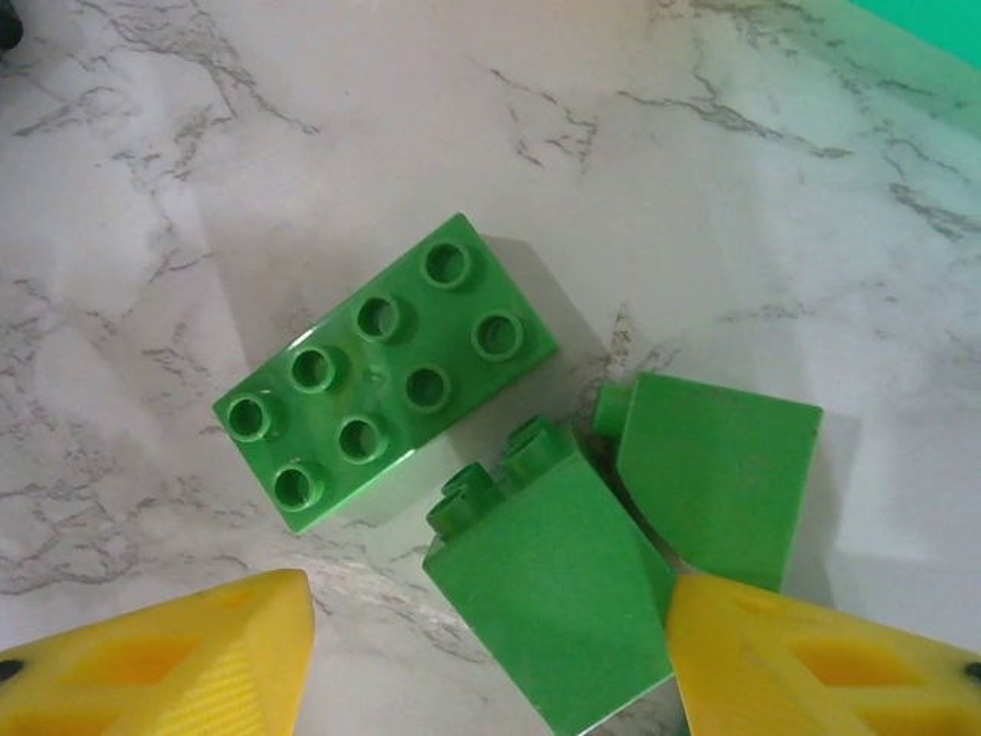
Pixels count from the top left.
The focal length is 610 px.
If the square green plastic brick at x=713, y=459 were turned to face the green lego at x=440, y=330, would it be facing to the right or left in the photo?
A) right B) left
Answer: B
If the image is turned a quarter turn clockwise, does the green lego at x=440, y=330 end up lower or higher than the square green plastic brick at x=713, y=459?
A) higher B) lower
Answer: A
